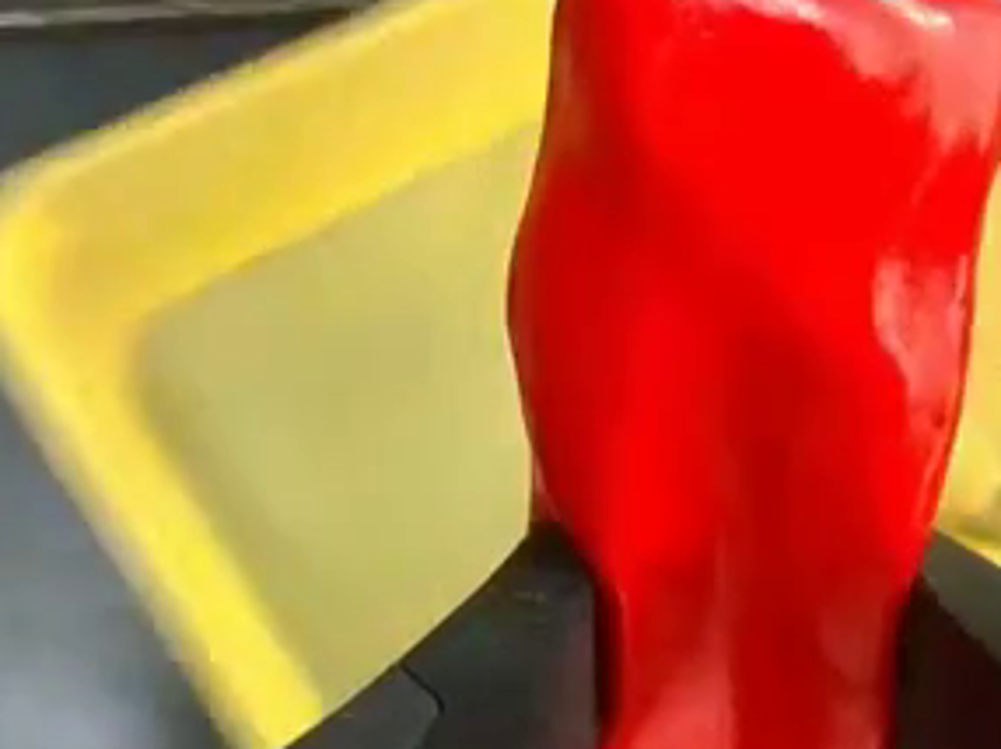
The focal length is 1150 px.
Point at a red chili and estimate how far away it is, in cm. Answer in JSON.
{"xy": [778, 82], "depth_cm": 7.7}
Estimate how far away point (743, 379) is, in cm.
8.4
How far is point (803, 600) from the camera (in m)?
0.089
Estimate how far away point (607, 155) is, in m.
0.081
